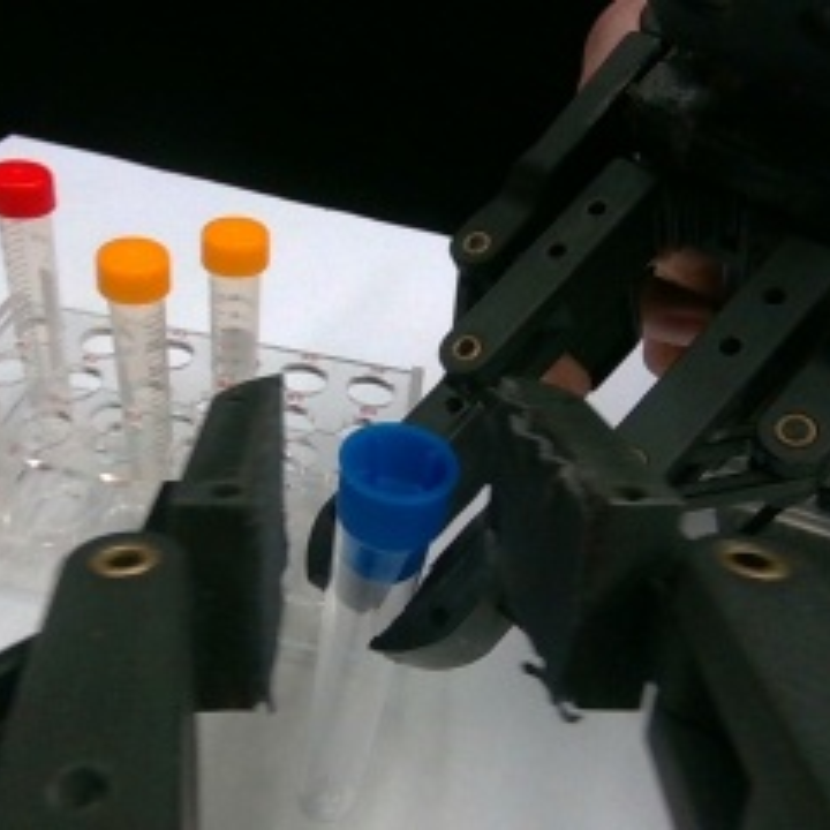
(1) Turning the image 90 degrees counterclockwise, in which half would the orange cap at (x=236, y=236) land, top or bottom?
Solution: Bottom
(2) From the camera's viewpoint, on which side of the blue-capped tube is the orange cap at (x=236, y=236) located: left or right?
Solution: Left
